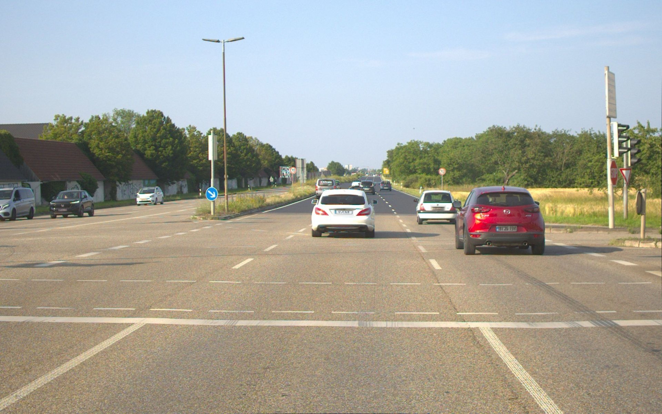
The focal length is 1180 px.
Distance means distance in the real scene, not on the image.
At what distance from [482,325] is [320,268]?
9657 millimetres

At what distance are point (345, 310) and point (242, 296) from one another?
7.87 feet

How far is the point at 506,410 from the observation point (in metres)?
8.41

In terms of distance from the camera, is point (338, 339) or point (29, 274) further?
point (29, 274)

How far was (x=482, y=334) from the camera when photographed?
12852mm

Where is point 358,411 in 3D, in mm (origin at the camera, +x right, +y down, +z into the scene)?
(208, 1452, 8279)

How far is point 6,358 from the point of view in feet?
34.8

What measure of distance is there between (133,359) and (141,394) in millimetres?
1811

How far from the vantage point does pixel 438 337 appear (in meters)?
12.6

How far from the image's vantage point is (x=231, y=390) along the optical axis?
9.03 meters

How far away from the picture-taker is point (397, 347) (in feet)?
38.7

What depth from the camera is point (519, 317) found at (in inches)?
572

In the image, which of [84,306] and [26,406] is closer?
[26,406]

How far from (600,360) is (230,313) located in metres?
5.42

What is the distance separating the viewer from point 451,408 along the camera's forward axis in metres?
8.31

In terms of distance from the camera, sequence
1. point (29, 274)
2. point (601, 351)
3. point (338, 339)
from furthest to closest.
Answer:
point (29, 274) → point (338, 339) → point (601, 351)

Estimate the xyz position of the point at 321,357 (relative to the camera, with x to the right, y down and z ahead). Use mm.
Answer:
(-65, 1418, 10876)

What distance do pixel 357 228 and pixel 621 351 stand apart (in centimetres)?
2193

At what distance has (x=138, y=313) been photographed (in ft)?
47.8

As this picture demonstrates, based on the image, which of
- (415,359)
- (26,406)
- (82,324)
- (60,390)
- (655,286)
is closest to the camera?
(26,406)

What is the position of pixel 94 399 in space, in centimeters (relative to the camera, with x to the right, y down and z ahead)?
(-173, 144, 871)

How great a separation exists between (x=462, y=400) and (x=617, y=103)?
3131cm
